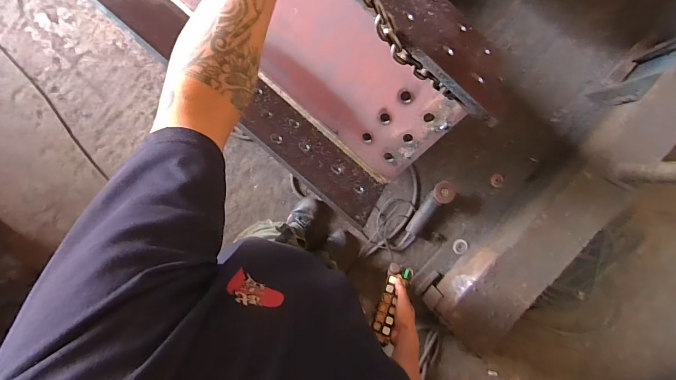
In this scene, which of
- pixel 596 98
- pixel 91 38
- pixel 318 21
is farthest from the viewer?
pixel 596 98

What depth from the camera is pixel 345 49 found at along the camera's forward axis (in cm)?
79.0

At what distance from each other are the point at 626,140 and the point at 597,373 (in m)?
1.098

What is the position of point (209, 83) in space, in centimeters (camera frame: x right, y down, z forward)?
(-12.4, -10.3, 34.0)

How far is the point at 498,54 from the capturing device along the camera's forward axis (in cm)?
167.2

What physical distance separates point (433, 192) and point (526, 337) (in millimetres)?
789

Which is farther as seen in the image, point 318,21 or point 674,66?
point 674,66

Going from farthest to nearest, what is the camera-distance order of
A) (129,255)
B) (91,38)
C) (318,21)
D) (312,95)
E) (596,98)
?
(596,98) → (91,38) → (312,95) → (318,21) → (129,255)

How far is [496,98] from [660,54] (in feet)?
2.021

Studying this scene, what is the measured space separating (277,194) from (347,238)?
355 mm

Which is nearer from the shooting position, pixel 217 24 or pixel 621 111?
pixel 217 24

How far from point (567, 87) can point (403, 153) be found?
1.170 meters

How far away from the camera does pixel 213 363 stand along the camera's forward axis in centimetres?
20.5

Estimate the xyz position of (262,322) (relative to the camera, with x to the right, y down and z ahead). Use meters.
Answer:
(-0.054, 0.096, 0.254)

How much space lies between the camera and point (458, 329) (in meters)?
1.199

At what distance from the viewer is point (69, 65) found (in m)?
1.415

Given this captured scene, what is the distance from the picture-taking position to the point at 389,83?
806mm

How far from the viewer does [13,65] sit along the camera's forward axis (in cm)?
140.2

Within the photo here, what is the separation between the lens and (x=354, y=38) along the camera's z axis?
77.1 centimetres

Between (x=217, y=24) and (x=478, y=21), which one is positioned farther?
(x=478, y=21)

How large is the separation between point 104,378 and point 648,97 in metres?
1.698

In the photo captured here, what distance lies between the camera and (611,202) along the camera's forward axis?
113.8 cm

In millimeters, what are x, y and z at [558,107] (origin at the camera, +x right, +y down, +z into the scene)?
(999, -375, 1602)
